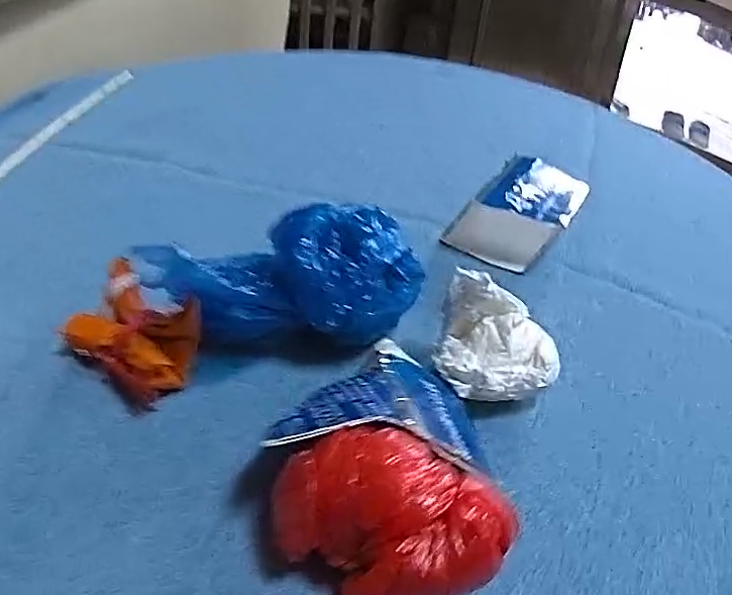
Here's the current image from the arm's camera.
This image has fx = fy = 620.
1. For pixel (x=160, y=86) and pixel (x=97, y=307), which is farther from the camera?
pixel (x=160, y=86)
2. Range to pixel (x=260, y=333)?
roughly 11.0 in
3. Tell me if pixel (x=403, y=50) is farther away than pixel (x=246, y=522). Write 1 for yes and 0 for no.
1
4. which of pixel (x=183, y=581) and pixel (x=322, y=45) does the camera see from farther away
pixel (x=322, y=45)
